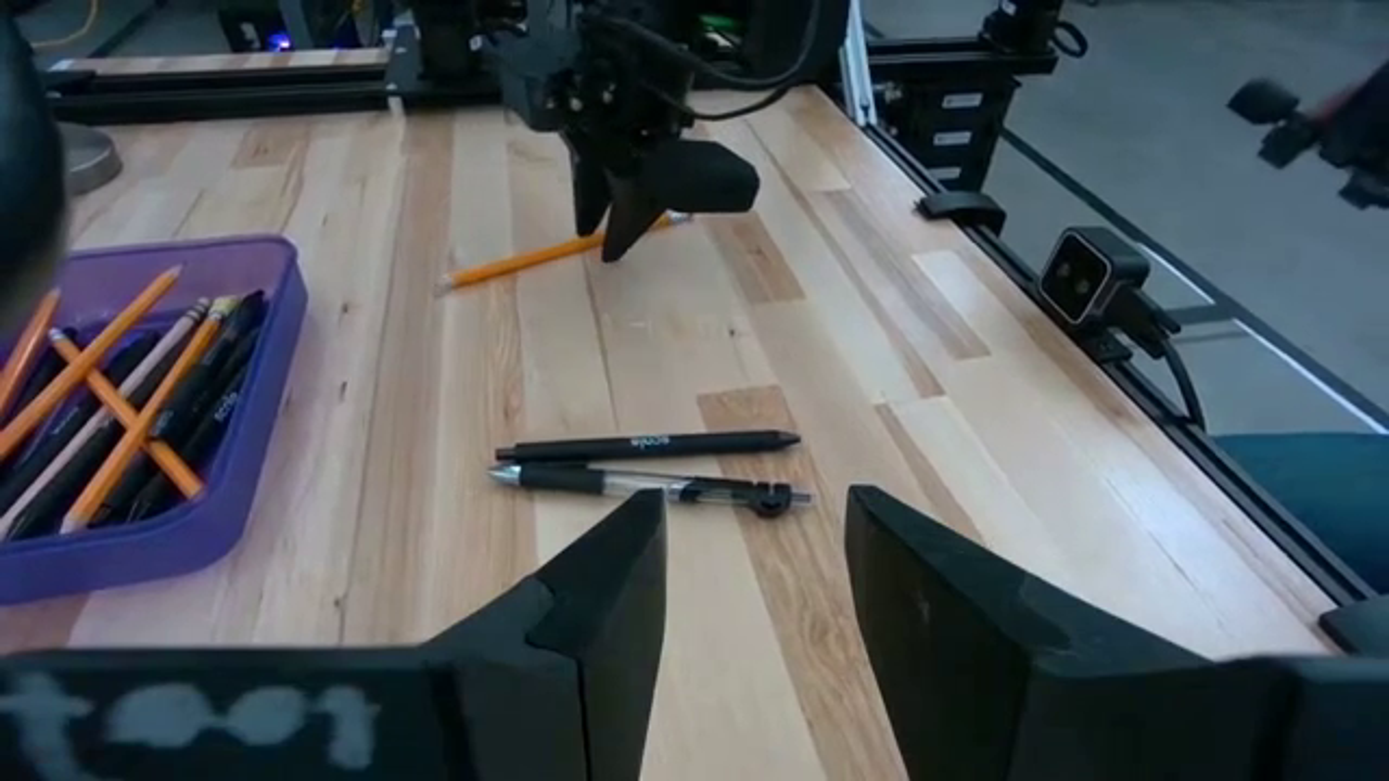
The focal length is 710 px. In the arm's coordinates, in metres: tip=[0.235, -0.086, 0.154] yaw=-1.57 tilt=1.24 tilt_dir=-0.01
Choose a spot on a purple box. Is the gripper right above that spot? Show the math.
Purple box: pixel (133, 532)
Where the gripper would land: below the image
Offset right in the image: about -0.215 m
Offset up in the image: about 0.095 m
Image right, in the arm's axes = (cos(yaw), sin(yaw)) = (cos(-1.57), sin(-1.57)) = (0.001, -1.000)
Image up, in the arm's axes = (-sin(yaw), cos(yaw)) = (1.000, 0.001)
Move = offset right * image right + offset up * image up = -0.215 * (0.001, -1.000) + 0.095 * (1.000, 0.001) = (0.095, 0.215) m
New position = tip + move = (0.235, -0.086) + (0.095, 0.215) = (0.330, 0.129) m
Distance to move = sqrt(0.095^2 + 0.215^2) = 0.235 m
Lined up (within 0.02 m)? 0.235 >= 0.02, so no
